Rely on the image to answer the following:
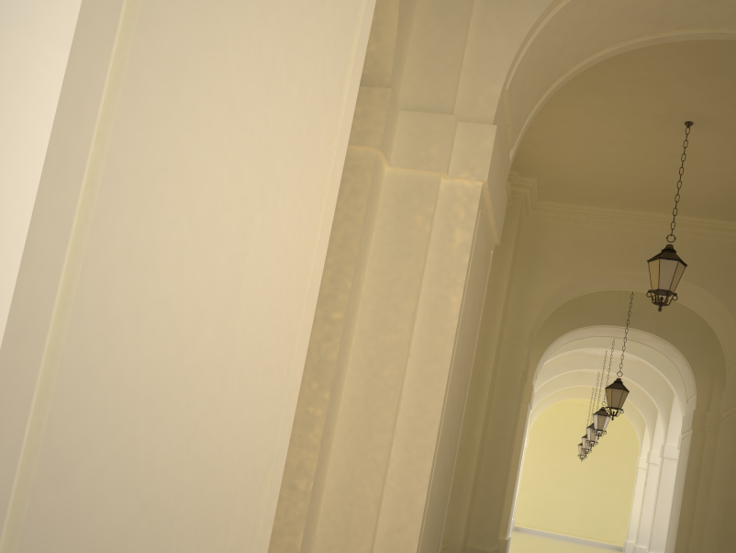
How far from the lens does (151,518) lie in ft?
5.63

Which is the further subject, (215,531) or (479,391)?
(479,391)

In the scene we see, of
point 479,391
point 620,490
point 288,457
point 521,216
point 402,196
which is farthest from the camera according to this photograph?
point 620,490

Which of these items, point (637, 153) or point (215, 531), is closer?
point (215, 531)

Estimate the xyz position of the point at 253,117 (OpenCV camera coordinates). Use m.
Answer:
(-0.27, -0.38, 2.02)

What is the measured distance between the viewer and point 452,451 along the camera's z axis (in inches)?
253

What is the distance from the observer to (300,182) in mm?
2374

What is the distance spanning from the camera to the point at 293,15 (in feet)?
7.20

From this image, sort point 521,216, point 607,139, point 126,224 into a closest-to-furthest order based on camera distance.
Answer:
point 126,224 < point 607,139 < point 521,216

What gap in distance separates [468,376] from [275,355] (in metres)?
4.56

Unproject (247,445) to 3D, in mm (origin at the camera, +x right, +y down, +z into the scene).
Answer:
(-335, 465, 2194)

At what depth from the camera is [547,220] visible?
1453 cm

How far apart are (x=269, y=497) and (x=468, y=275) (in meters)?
3.73

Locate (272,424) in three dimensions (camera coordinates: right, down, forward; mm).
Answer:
(-286, 439, 2363)

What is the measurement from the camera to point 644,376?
26.4m

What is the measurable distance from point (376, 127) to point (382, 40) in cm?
63

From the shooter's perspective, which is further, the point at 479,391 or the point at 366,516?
the point at 479,391

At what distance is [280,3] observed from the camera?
6.91 ft

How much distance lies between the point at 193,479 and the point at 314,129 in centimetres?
109

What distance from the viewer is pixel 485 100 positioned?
6096mm

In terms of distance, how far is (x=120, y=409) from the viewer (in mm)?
1559

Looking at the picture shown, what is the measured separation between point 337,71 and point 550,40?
4.51 m

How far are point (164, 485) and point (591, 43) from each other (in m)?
6.35
